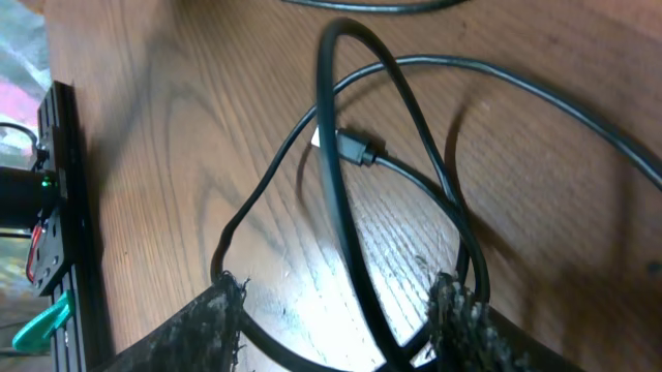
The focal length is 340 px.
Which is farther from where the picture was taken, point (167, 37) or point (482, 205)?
point (167, 37)

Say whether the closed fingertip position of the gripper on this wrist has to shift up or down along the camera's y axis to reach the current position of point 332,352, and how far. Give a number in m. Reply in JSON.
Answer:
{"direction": "down", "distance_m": 0.049}

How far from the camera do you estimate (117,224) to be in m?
0.318

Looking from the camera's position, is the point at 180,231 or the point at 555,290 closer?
the point at 555,290

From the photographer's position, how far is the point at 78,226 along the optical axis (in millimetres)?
337

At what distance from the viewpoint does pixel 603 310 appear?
0.368 feet

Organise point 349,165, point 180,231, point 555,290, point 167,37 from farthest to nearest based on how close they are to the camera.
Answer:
point 167,37
point 180,231
point 349,165
point 555,290

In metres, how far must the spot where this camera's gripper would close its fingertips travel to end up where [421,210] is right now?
0.077

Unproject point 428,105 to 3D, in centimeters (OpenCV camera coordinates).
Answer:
(4.8, -3.8, 16.1)

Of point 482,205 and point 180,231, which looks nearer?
point 482,205

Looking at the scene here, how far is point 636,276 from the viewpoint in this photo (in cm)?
10.9

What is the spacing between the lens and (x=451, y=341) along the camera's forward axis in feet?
0.227

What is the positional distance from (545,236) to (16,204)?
42.9cm

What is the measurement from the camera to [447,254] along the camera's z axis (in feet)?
0.472

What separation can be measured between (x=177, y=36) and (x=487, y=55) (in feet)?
0.942

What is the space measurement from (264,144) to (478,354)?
18.5 centimetres

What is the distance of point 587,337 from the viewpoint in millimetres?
113

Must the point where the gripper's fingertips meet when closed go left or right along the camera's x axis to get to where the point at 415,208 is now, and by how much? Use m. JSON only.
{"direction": "right", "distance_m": 0.041}

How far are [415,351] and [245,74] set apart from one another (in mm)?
209

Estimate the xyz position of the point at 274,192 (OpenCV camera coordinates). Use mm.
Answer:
(-33, 5, 209)

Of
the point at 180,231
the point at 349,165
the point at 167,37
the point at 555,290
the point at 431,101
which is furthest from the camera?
the point at 167,37

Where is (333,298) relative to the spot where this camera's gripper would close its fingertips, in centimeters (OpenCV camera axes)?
(0.3, 2.4, 7.7)

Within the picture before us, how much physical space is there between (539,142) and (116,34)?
0.474 meters

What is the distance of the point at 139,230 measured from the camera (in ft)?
0.964

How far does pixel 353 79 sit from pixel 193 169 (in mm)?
150

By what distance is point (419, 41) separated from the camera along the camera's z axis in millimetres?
170

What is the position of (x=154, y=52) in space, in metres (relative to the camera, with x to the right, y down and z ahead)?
(-0.177, -0.136, 0.341)
